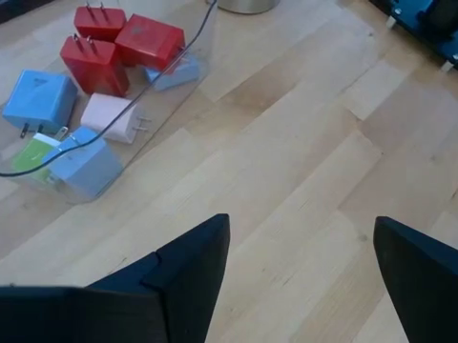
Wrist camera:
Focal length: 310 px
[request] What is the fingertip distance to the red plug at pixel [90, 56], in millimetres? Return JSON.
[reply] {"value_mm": 294}
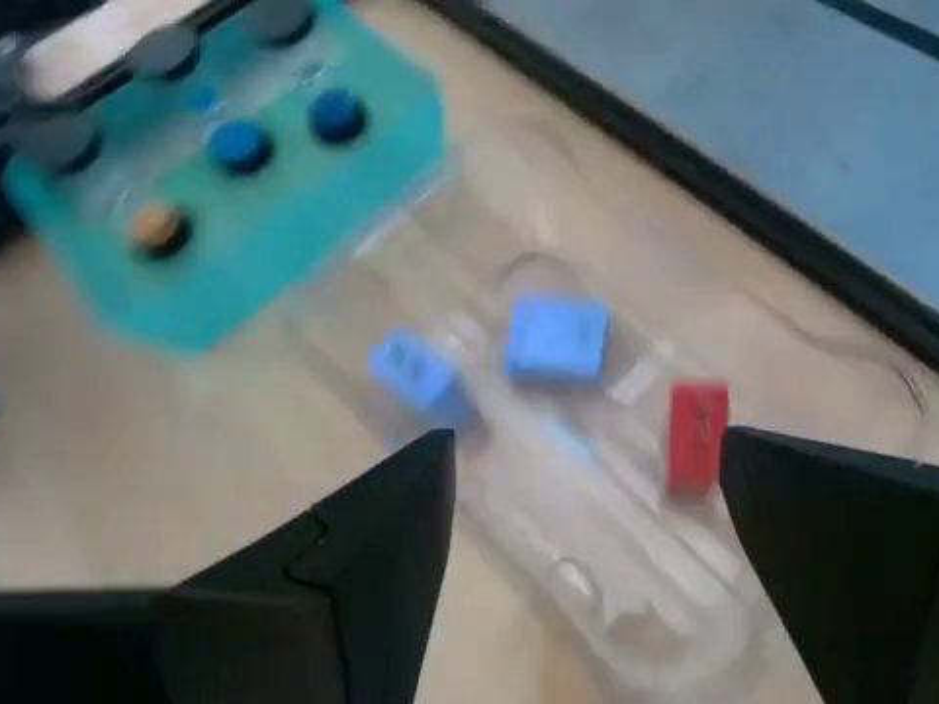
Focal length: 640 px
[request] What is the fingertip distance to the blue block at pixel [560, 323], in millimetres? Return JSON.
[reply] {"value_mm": 257}
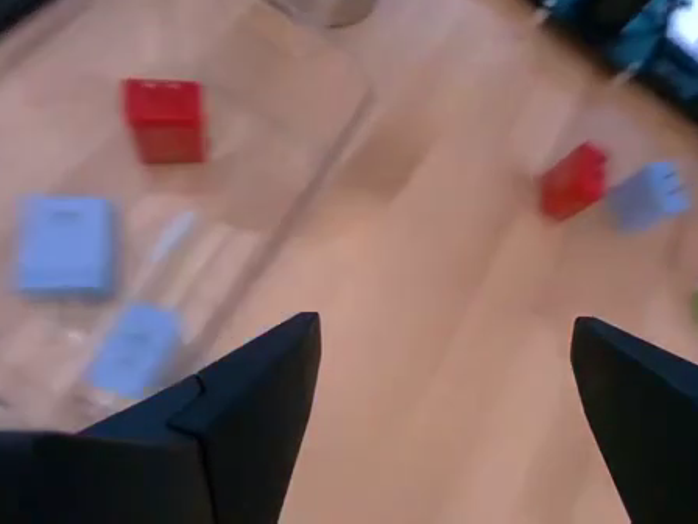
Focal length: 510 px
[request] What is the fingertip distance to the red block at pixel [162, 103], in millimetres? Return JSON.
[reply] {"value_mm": 266}
